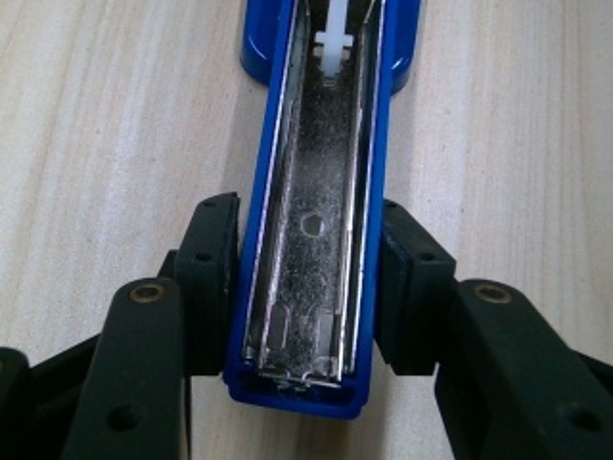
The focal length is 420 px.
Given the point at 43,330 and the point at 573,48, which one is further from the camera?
the point at 573,48

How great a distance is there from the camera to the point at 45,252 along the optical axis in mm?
107

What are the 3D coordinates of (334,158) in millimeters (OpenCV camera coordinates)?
(6, -16, 91)

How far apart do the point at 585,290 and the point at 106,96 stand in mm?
145

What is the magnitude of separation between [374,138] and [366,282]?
0.098 feet

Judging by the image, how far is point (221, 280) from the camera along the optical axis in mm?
73

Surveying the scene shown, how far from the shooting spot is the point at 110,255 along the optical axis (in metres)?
0.11

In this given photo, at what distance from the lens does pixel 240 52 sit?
0.13 m

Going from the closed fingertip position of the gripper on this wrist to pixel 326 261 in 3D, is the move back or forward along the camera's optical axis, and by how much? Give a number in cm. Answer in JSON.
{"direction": "back", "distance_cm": 3.0}

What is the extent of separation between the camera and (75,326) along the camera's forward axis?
0.338 feet

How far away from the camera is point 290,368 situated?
0.08 metres

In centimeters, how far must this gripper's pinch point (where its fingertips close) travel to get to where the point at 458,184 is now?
4.8

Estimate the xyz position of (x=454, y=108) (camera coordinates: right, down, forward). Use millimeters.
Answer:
(43, -36, 127)

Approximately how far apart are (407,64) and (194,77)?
0.201ft

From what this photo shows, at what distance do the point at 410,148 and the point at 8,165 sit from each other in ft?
0.38

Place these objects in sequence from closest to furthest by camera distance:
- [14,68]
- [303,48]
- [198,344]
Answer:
[198,344]
[303,48]
[14,68]

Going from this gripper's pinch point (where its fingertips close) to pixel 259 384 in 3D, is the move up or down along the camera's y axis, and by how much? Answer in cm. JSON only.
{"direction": "down", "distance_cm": 2.2}

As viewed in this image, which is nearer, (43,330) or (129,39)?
(43,330)

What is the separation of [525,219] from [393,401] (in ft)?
0.20

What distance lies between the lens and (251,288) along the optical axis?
80mm

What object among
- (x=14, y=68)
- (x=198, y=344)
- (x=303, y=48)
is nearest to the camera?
(x=198, y=344)

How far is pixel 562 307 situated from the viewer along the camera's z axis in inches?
4.53

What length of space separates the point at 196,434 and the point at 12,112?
0.347 ft

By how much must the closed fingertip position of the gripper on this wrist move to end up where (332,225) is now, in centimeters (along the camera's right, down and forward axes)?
(0.6, -0.9, -2.8)

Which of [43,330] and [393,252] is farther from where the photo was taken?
[43,330]

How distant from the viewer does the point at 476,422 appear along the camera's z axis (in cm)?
6.4

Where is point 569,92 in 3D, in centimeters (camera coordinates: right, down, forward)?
(7.8, -4.1, 13.1)
